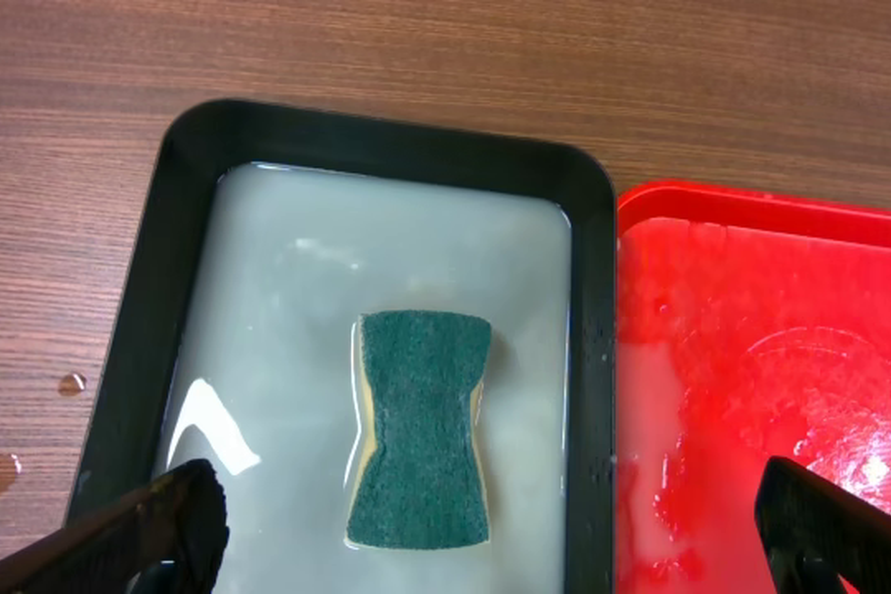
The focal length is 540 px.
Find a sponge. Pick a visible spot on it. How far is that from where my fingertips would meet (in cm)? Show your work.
Where the fingertips would meet: pixel (485, 488), depth: about 9.5 cm
Sponge: pixel (418, 504), depth: about 19.7 cm
Ahead = object depth - fingertip depth = 19.7 - 9.5 = 10.2 cm
Right of the fingertips: about -2.6 cm
Down from the fingertips: about 4.2 cm
Total distance = sqrt(ahead^2 + right^2 + down^2) = sqrt(10.2^2 + (-2.6)^2 + 4.2^2) = 11.3 cm
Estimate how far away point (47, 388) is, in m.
0.22
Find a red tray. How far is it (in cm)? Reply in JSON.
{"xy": [817, 315], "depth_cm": 27.6}
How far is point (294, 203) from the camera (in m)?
0.25
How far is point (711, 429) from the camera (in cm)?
25.2
